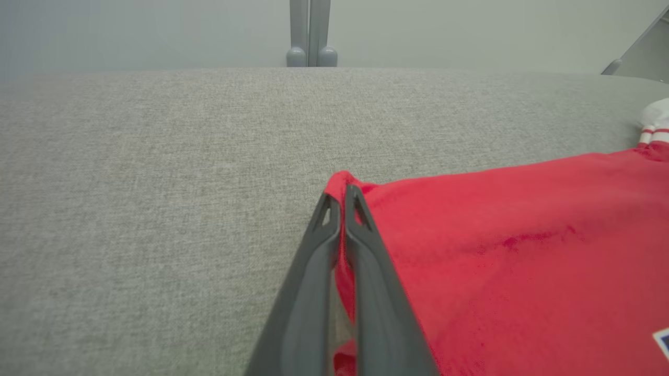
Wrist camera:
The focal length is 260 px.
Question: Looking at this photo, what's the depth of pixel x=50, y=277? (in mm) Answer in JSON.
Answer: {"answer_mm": 97}

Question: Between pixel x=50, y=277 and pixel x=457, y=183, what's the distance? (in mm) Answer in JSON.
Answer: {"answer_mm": 197}

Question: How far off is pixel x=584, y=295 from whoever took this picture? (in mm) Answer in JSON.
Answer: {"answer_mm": 115}

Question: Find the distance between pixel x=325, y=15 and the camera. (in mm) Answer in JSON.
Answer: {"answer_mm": 476}

